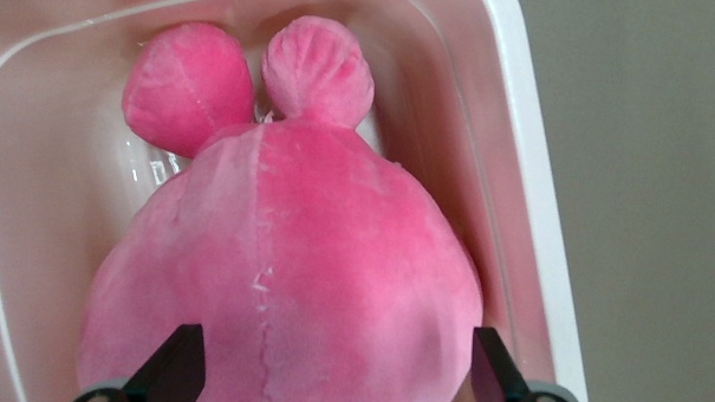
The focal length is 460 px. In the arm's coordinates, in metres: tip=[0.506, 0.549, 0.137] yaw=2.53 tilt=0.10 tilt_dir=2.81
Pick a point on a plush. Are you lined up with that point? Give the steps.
Plush: at (326, 277)
Spot straight below the gripper: (342, 338)
Gap right in the picture ~ -0.005 m
Gap up in the picture ~ 0.025 m
Picture right, in the arm's axes = (cos(yaw), sin(yaw)) = (cos(2.53), sin(2.53)) = (-0.819, 0.574)
Picture up, in the arm's axes = (-sin(yaw), cos(yaw)) = (-0.574, -0.819)
Move = gap right * picture right + gap up * picture up = -0.005 * (-0.819, 0.574) + 0.025 * (-0.574, -0.819) = (-0.010, -0.023) m
New position = tip + move = (0.506, 0.549) + (-0.010, -0.023) = (0.496, 0.526) m
Distance to move = sqrt((-0.010)**2 + (-0.023)**2) = 0.025 m
Lined up (within 0.02 m)? 0.025 >= 0.02, so no
